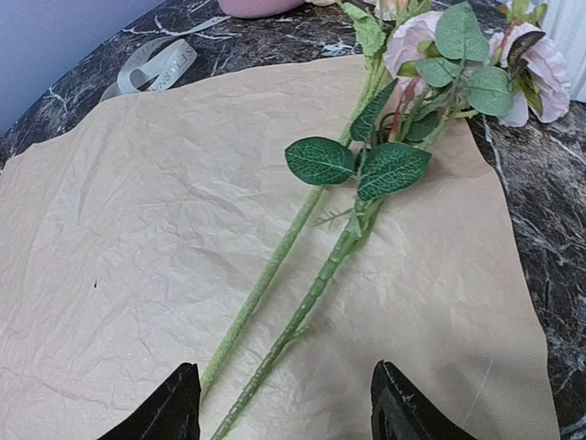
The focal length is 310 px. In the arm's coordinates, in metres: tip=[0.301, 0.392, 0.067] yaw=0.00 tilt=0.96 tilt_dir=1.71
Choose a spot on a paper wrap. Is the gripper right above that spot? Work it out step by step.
Paper wrap: at (145, 219)
Spot straight below the gripper: (307, 378)
Offset right in the picture ≈ -0.111 m
Offset up in the picture ≈ 0.100 m
Picture right, in the arm's axes = (cos(yaw), sin(yaw)) = (cos(0.00), sin(0.00)) = (1.000, 0.000)
Picture up, in the arm's axes = (-sin(yaw), cos(yaw)) = (0.000, 1.000)
Move = offset right * picture right + offset up * picture up = -0.111 * (1.000, 0.000) + 0.100 * (0.000, 1.000) = (-0.111, 0.100) m
Target = tip + move = (0.301, 0.392) + (-0.111, 0.100) = (0.190, 0.492) m
Length of the move = sqrt((-0.111)^2 + 0.100^2) = 0.149 m
Lined up (within 0.02 m)? 0.149 >= 0.02, so no
